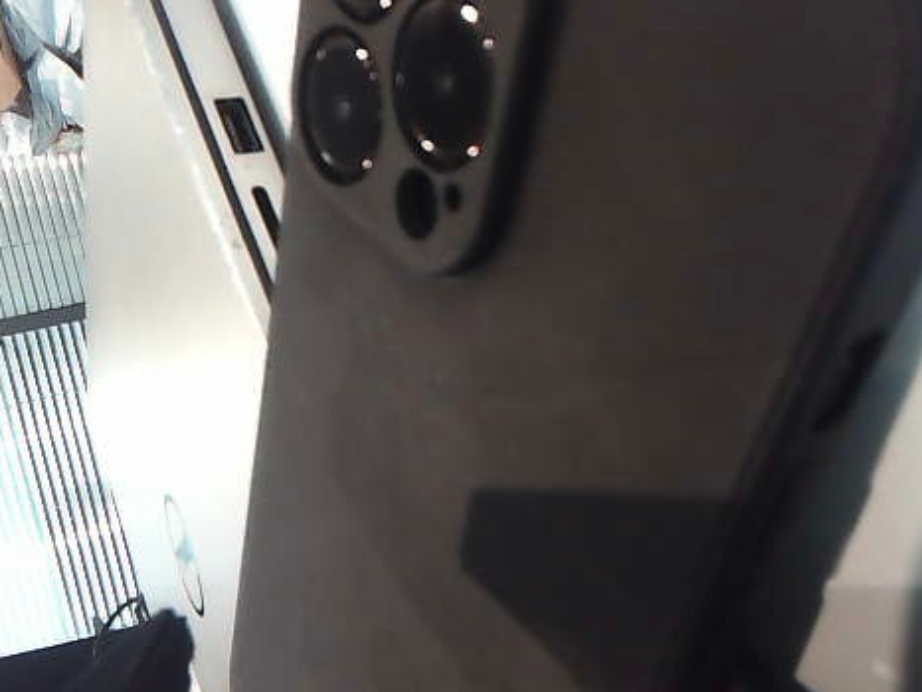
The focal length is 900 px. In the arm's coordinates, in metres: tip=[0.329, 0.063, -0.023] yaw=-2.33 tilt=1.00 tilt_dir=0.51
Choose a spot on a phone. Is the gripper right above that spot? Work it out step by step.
Phone: pixel (642, 101)
Spot straight below the gripper: (494, 626)
Offset right in the image ≈ 0.017 m
Offset up in the image ≈ 0.058 m
Image right, in the arm's axes = (cos(yaw), sin(yaw)) = (cos(-2.33), sin(-2.33)) = (-0.688, -0.725)
Image up, in the arm's axes = (-sin(yaw), cos(yaw)) = (0.725, -0.688)
Move = offset right · image right + offset up · image up = 0.017 · (-0.688, -0.725) + 0.058 · (0.725, -0.688) = (0.030, -0.052) m
Goal = tip + move = (0.329, 0.063) + (0.030, -0.052) = (0.359, 0.011) m
Length of the move = √(0.030² + (-0.052)²) = 0.060 m
Lined up (within 0.02 m)? 0.060 ≥ 0.02, so no
